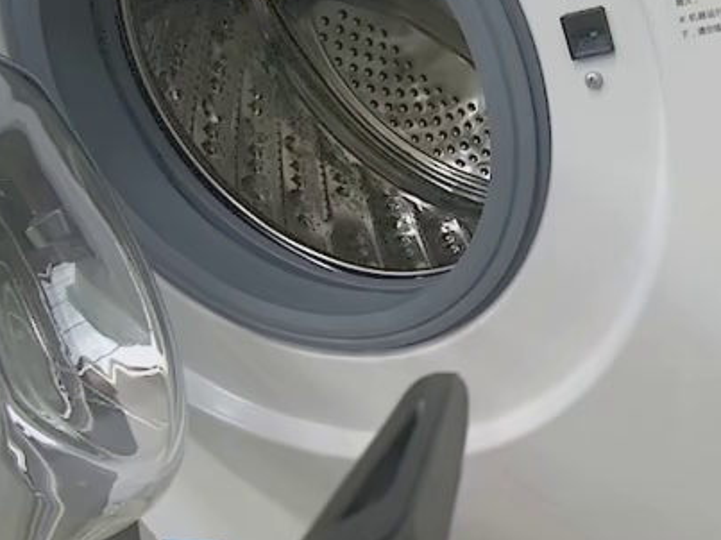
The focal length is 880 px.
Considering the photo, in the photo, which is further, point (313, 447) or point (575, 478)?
point (313, 447)

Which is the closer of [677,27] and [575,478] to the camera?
[677,27]

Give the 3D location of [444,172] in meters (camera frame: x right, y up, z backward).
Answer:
(0.078, 0.090, -0.836)

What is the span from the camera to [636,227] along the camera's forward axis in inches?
16.55

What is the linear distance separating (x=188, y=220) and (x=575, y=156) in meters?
0.287

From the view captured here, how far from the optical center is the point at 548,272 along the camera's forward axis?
467 mm

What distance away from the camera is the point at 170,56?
0.662 m

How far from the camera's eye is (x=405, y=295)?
1.793 ft

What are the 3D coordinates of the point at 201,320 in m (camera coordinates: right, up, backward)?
(-0.098, -0.034, -0.622)

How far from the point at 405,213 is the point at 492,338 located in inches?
12.98

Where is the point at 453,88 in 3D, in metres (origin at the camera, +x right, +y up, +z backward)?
(0.082, 0.160, -0.790)

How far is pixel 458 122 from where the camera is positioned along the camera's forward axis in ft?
2.644

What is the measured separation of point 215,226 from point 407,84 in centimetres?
26.4

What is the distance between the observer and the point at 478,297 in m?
0.496

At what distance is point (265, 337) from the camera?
0.606m

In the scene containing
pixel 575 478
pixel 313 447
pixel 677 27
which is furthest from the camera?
pixel 313 447

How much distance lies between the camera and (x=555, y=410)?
494 mm

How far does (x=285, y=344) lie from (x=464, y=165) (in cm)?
29.9

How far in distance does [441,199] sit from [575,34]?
46.1cm

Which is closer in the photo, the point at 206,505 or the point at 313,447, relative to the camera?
the point at 313,447

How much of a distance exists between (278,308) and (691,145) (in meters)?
0.304

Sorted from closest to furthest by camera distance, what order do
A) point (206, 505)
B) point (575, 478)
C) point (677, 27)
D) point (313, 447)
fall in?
point (677, 27) < point (575, 478) < point (313, 447) < point (206, 505)

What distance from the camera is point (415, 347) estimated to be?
0.552m
